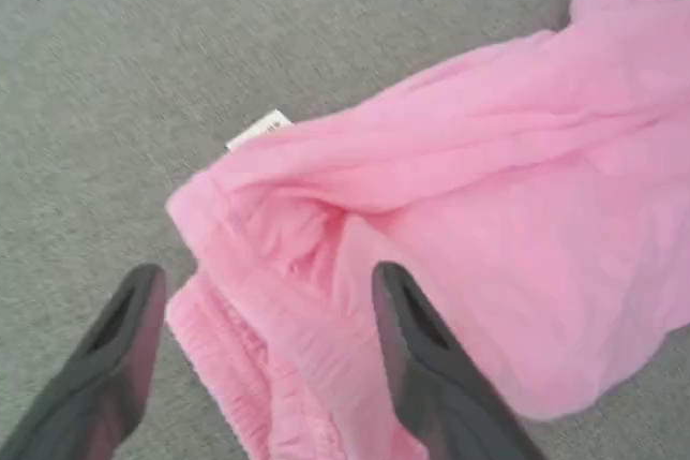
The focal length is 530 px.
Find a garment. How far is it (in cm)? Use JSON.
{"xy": [595, 171], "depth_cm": 21.1}
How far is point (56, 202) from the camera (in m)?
0.196
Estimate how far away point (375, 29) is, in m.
0.258
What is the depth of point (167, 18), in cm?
24.7
